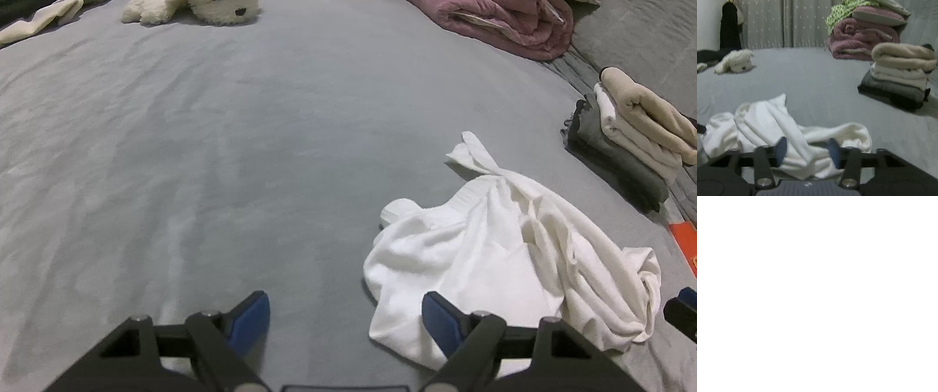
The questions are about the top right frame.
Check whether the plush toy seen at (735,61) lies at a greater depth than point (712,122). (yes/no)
Yes.
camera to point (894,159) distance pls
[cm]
Approx. 7.5 cm.
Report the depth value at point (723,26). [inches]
Approx. 79.6 in.
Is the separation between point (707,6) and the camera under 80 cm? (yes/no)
No.
